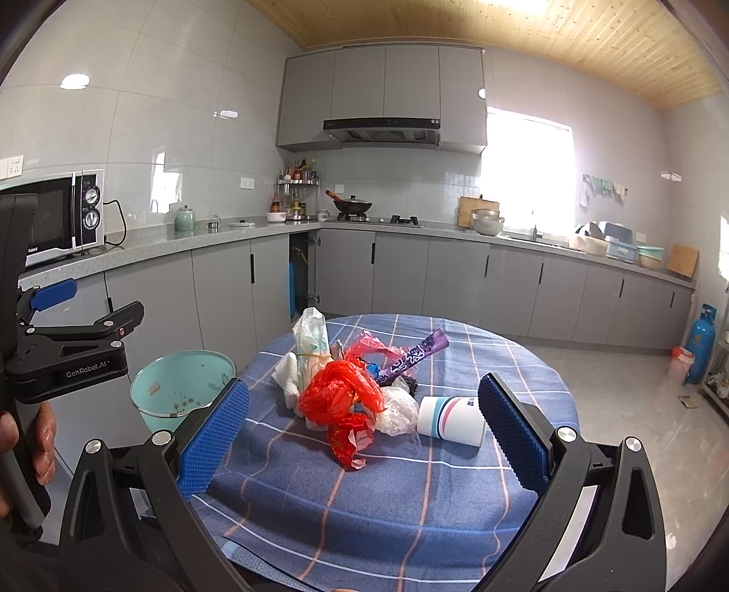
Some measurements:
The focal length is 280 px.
[request] Based on this photo, what's the distance between pixel column 283, row 486 and pixel column 288, row 251, in m? Just the number.
[reply] 1.6
[request] From the camera's viewpoint, is pixel column 395, row 146 closer in than pixel column 288, row 251? Answer yes or no.
[reply] no
[request] What is the distance between the camera and pixel column 283, row 486, in m? Just the number.
[reply] 0.2
[request] Which of pixel column 525, row 339 and pixel column 161, row 131 is at the greater distance from the camera?
[reply] pixel column 525, row 339
[request] At what distance from the camera does pixel column 547, row 206 appear, in m? Just the number.
[reply] 2.1
[request] In this picture, how far from the camera is pixel column 377, row 273, in m? Just the number.
[reply] 2.1
